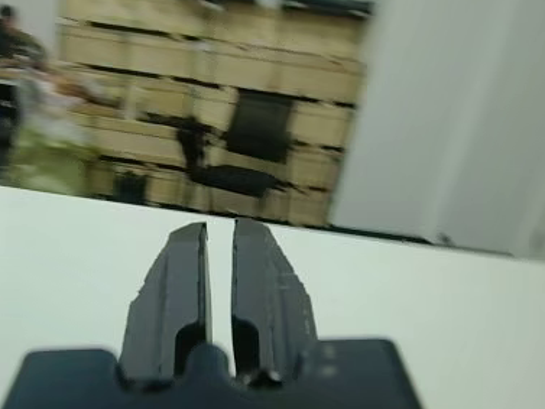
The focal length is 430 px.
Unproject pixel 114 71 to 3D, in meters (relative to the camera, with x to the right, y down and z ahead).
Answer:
(-0.993, -0.837, 2.696)

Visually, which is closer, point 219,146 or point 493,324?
point 493,324

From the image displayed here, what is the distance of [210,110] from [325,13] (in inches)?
31.79

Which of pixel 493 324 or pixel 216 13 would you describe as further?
pixel 216 13

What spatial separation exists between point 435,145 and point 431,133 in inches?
2.66

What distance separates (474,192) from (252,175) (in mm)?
1220

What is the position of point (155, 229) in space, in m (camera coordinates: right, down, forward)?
(-0.150, 0.031, 0.535)

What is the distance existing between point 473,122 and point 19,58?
3122mm

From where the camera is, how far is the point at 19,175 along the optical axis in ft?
7.060

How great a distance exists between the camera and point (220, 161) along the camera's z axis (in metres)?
2.532

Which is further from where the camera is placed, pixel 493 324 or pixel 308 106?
pixel 308 106

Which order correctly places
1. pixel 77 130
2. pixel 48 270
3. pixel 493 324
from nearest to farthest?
pixel 48 270
pixel 493 324
pixel 77 130

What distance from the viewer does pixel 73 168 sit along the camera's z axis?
2216 millimetres

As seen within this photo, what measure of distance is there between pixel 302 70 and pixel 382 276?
2.136m

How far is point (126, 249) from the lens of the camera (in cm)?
46.2

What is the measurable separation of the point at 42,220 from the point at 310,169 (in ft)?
7.198

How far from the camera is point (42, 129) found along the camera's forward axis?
2.183 metres

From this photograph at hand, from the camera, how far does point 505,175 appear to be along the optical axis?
2469 mm

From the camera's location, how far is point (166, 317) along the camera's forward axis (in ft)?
0.242

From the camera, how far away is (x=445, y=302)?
0.465 m

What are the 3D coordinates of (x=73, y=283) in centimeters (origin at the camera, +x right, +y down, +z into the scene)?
(-18.1, 7.2, 36.8)

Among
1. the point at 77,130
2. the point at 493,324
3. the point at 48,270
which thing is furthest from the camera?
the point at 77,130

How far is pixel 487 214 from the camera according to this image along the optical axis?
252.7 centimetres
